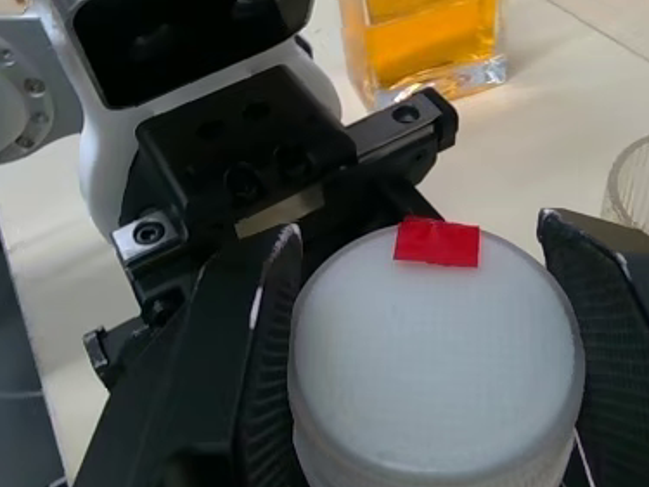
the white cap at (435,376) z distance from camera (mm): 82
distance between point (161,110) and the white cap at (435,376) (mm): 79
point (139,155) to point (359,324) dist (mm): 67
farther from lens, point (359,324) or point (161,110): point (161,110)
range point (423,163) to point (122,193) (mm): 64
spatial distance point (608,193) to point (341,359) (mm): 190
closer to viewer point (341,359) vs point (423,163): point (341,359)
